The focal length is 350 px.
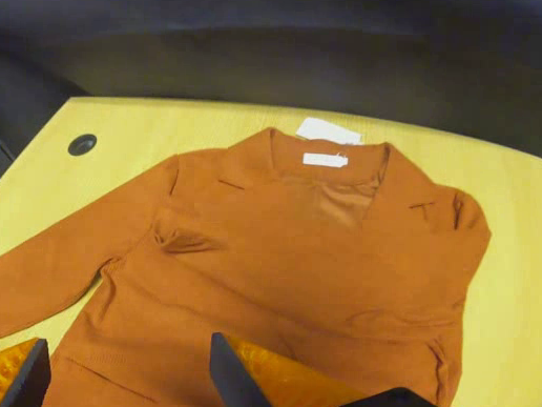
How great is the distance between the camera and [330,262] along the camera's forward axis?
32.9 cm

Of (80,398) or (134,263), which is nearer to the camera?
(80,398)

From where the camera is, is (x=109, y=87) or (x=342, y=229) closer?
(x=342, y=229)

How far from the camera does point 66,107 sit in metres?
0.603

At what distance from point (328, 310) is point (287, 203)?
150mm

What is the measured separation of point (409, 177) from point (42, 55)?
2.026 feet

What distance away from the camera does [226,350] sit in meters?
0.134

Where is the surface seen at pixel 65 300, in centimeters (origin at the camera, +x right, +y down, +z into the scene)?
(-22.3, 13.0, 31.6)

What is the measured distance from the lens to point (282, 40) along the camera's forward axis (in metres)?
0.390

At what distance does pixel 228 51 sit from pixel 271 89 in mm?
102

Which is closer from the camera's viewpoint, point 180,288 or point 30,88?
point 180,288

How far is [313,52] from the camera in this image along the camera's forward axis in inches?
15.79

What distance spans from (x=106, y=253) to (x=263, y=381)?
1.028ft

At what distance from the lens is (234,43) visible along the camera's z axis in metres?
0.404

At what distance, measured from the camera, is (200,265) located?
336mm

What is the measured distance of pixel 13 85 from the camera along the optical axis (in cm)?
52.7

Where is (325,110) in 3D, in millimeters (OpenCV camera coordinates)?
(96, -161, 522)

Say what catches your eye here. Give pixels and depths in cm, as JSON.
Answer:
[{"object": "white label", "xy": [327, 131], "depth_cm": 49.0}, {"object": "garment", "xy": [274, 268], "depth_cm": 32.7}]
